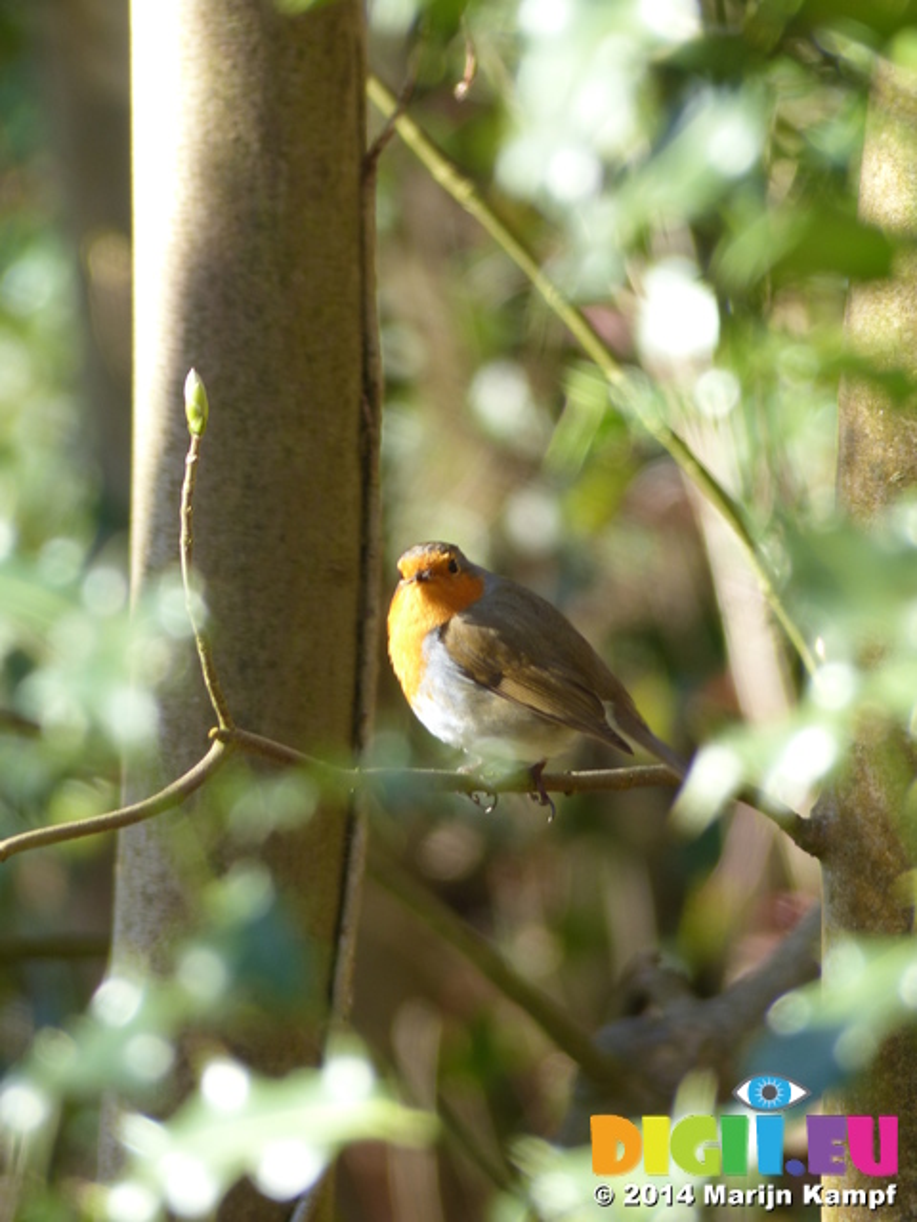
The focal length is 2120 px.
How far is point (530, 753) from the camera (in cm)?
74.7
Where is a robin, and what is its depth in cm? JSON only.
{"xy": [503, 665], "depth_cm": 74.2}
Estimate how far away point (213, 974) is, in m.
0.45
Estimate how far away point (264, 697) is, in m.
0.58
